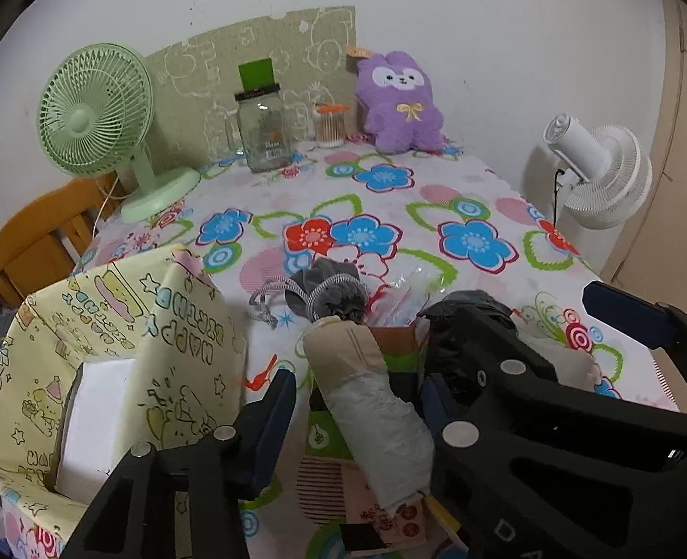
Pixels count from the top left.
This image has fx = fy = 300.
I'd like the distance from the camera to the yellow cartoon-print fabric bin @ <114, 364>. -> 18.8 cm
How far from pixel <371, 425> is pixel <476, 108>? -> 68.2 cm
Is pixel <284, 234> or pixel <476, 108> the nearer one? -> pixel <284, 234>
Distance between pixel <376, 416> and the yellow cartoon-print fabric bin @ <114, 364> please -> 22.4 cm
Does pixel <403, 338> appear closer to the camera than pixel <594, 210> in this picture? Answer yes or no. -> yes
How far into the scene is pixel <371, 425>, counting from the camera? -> 11.0 cm
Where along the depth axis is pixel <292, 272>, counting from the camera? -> 26.4 cm
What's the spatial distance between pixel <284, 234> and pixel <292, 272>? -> 6.3 cm
